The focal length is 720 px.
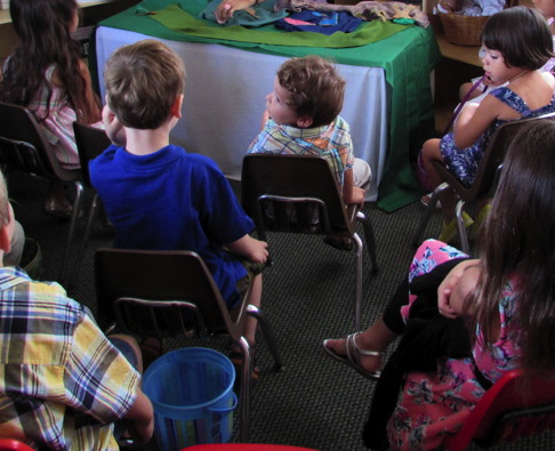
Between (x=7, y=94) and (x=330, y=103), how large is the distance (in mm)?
1250

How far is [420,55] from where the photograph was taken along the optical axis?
301cm

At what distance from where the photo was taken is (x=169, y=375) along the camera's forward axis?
1831 millimetres

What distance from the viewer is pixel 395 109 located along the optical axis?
2867mm

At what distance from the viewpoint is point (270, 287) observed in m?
2.58

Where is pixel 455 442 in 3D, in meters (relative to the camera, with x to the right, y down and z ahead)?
(0.35, 0.43, 1.47)

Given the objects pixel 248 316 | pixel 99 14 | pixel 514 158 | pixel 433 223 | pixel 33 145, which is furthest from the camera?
pixel 99 14

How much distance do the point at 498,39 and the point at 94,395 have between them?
172cm

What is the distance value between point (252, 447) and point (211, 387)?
69 centimetres

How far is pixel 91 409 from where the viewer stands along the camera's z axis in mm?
1247

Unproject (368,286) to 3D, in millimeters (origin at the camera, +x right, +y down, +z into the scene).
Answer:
(318, 211, 2553)

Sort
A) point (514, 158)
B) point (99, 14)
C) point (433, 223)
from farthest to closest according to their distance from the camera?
1. point (99, 14)
2. point (433, 223)
3. point (514, 158)

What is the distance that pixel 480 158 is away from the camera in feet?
7.90

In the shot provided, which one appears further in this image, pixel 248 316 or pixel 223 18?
pixel 223 18

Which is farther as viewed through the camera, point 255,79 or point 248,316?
point 255,79

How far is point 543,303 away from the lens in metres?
1.22

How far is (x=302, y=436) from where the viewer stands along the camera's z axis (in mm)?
1974

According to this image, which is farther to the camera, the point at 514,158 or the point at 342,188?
the point at 342,188

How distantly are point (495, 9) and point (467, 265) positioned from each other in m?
2.14

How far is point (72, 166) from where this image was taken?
8.58 ft

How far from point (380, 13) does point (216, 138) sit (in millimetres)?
942

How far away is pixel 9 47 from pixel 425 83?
234 cm

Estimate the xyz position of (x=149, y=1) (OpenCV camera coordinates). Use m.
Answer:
(-0.66, -1.14, 3.58)
